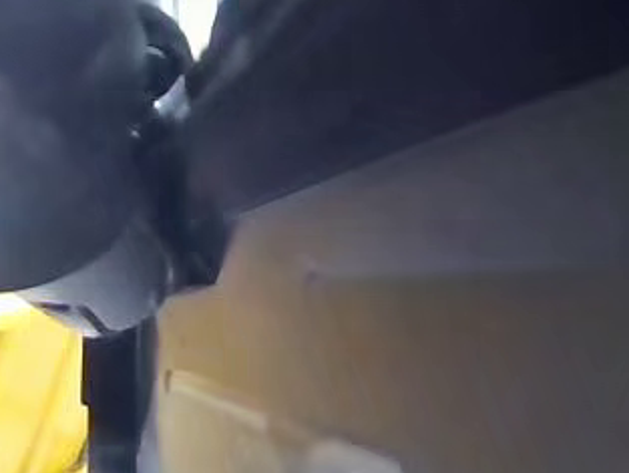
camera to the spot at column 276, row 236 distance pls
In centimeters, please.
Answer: 9.2 cm
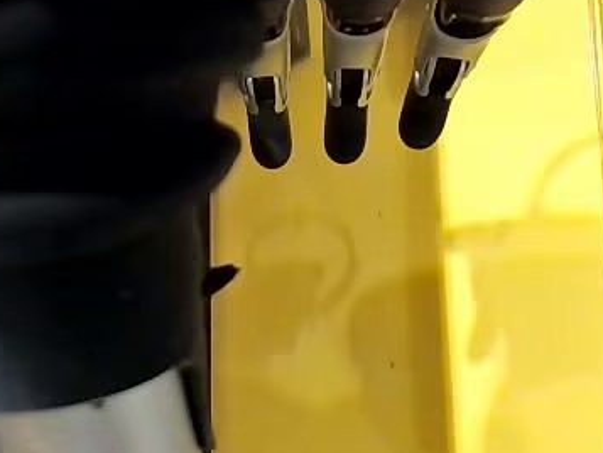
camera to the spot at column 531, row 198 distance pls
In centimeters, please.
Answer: 39.0 cm
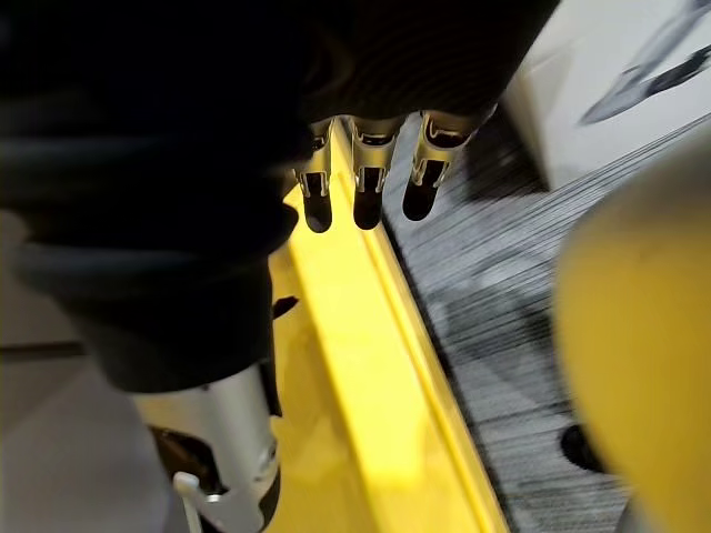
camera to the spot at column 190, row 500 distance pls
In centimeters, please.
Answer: 8.1 cm
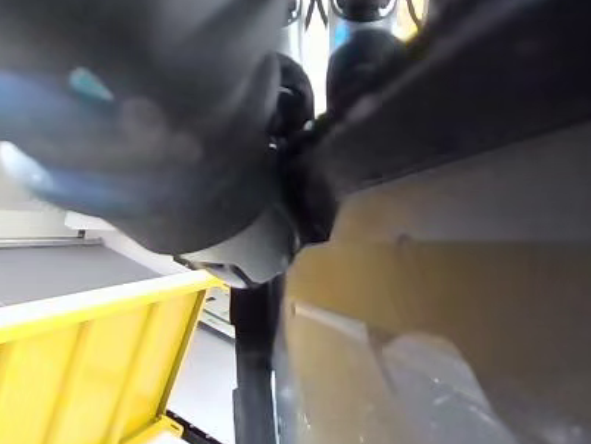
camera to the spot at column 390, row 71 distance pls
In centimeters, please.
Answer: 6.3 cm
